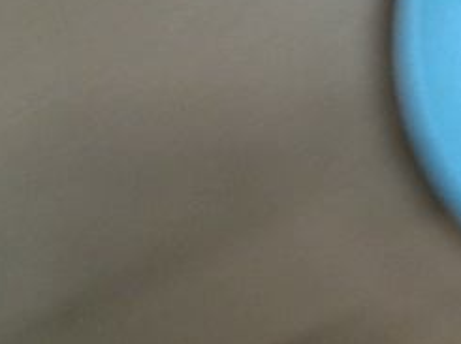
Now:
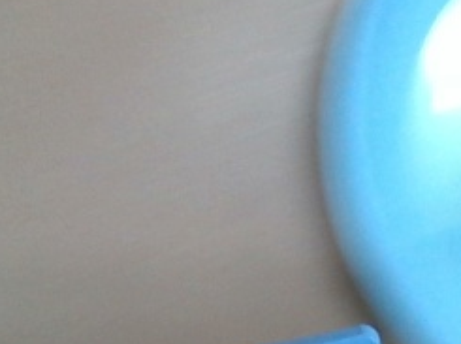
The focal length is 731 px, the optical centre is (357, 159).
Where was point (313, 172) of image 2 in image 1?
[379, 44]
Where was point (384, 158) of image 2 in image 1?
[441, 39]
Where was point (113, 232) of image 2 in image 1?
[211, 80]
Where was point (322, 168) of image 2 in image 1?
[387, 41]
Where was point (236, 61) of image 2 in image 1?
out of view
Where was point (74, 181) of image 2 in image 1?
[181, 35]
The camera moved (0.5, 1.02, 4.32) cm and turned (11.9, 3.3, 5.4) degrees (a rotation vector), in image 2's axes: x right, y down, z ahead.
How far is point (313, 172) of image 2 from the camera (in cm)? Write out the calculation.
Match in image 1: (379, 44)
Lens distortion: small
Without the rotation = (379, 44) rotated by (-11.9, -3.3, -5.4) degrees = (333, 197)
Disparity in y = 197 − 172 = 25 px
Pixels from centre = 197 − 159 = 38 px
Depth = (focal length × move down − pixels from centre × move ahead) ÷ disparity = (731 × 1.02 − 38 × 4.32) ÷ 25 = (745.62 − 164.16) ÷ 25 = 581.46 ÷ 25 = 23.3 cm
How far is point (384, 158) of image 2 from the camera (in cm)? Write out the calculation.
Match in image 1: (441, 39)
Lens distortion: small
Without the rotation = (441, 39) rotated by (-11.9, -3.3, -5.4) degrees = (393, 187)
Disparity in y = 187 − 158 = 29 px
Pixels from centre = 187 − 159 = 28 px
Depth = (focal length × move down − pixels from centre × move ahead) ÷ disparity = (731 × 1.02 − 28 × 4.32) ÷ 29 = (745.62 − 120.96) ÷ 29 = 624.66 ÷ 29 = 21.5 cm
